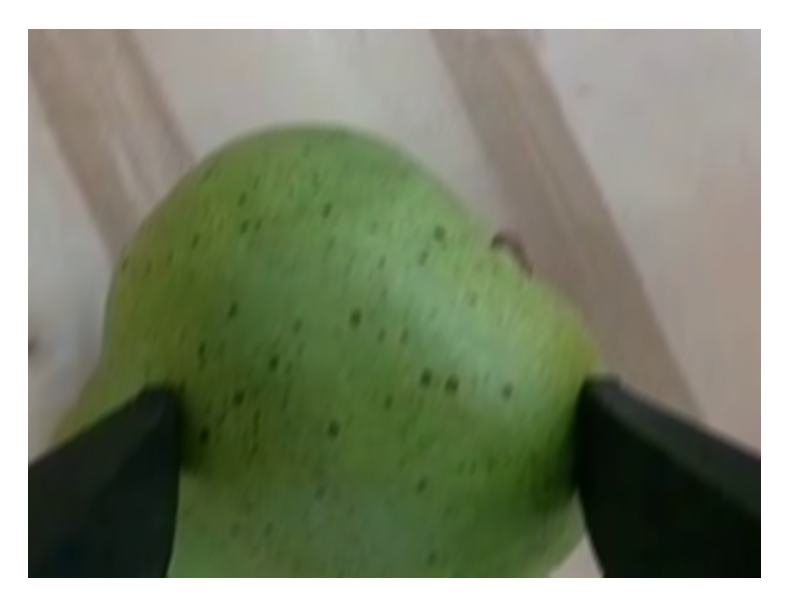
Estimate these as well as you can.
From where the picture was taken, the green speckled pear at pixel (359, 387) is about 10.0 cm away.
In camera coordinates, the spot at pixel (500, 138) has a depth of 17.4 cm.
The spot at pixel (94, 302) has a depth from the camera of 16.4 cm.
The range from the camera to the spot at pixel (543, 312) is 11.1 cm.
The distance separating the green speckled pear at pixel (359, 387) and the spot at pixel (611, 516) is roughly 3.2 cm.
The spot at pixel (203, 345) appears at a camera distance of 10.4 cm.
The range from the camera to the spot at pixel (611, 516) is 9.7 cm.
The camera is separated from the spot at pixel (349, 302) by 10.0 cm.
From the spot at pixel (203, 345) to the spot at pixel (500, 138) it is 9.3 cm.
